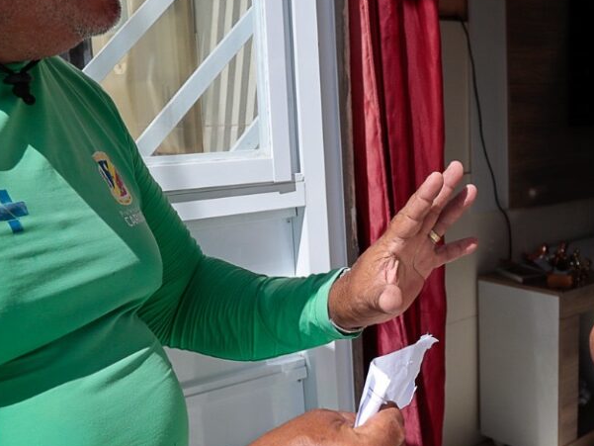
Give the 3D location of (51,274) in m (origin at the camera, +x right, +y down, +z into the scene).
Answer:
(-0.21, 0.05, 0.67)

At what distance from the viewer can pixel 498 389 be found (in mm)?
2770

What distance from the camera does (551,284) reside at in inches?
102

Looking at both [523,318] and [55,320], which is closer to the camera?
[55,320]

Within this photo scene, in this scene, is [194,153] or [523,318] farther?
[523,318]

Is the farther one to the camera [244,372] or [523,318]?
[523,318]

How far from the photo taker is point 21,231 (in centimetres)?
66

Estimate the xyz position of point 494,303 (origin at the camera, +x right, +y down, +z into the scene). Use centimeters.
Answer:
(80, 32, 272)

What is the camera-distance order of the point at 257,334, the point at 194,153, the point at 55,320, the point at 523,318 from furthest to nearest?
the point at 523,318
the point at 194,153
the point at 257,334
the point at 55,320

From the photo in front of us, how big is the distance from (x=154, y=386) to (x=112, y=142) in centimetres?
32

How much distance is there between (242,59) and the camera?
133 cm

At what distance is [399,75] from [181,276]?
0.83m

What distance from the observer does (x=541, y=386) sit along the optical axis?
259 centimetres

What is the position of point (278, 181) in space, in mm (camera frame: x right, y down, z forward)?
(-26, -73, 1298)

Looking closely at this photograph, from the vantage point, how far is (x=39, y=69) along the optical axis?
32.2 inches

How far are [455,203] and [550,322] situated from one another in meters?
1.75

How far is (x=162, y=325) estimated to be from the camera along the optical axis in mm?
1051

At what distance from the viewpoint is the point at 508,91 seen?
2697 mm

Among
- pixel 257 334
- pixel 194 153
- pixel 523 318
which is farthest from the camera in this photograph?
pixel 523 318

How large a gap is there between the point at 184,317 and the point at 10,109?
43 centimetres

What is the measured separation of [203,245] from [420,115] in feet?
2.29

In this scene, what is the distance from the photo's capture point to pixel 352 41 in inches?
60.6

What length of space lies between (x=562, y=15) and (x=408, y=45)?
58.5 inches
